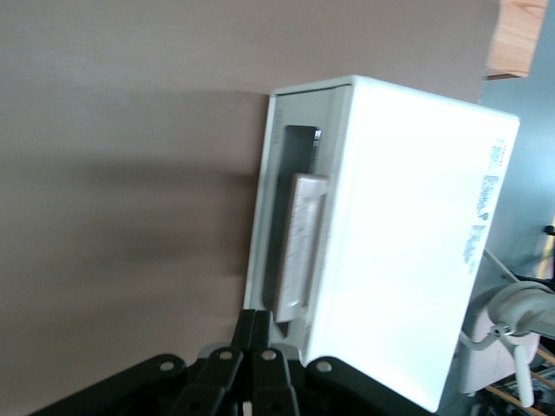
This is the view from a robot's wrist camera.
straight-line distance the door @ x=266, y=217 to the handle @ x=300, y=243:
14.2 cm
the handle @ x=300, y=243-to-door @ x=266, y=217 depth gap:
13.6 cm
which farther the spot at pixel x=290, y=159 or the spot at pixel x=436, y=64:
the spot at pixel x=436, y=64
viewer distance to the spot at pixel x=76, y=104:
35.7 cm
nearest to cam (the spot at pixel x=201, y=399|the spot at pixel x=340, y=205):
the spot at pixel x=201, y=399
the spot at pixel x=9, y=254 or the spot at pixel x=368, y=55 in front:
the spot at pixel x=9, y=254
